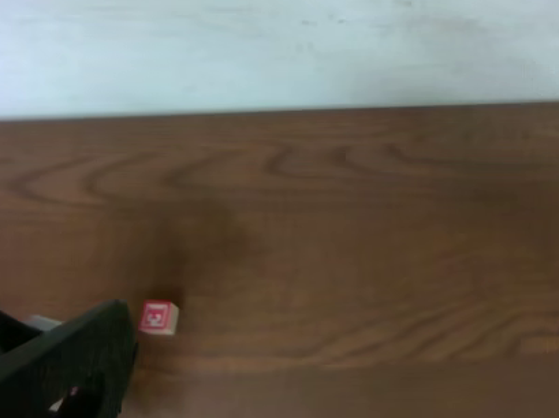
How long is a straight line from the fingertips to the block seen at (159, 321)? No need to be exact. approx. 444 millimetres
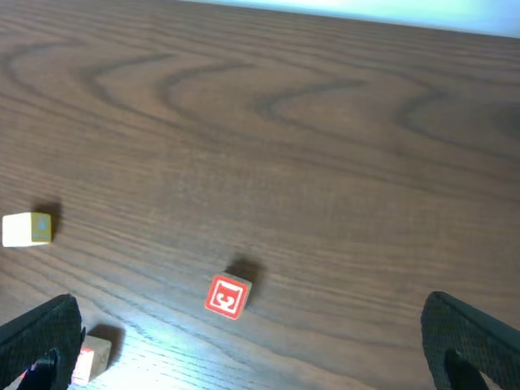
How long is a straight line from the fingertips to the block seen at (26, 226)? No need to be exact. approx. 319 millimetres
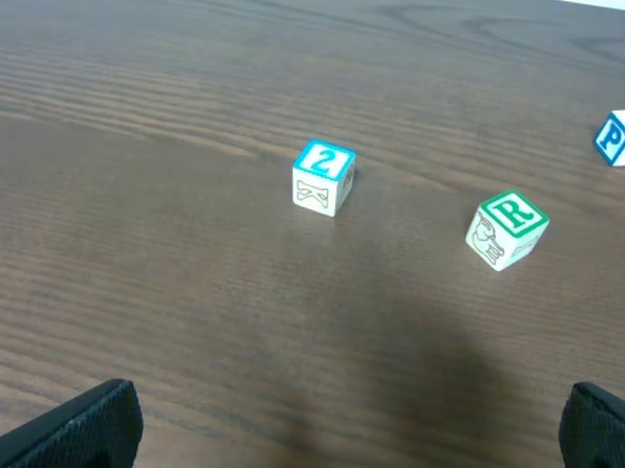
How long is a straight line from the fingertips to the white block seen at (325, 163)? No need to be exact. approx. 188 millimetres
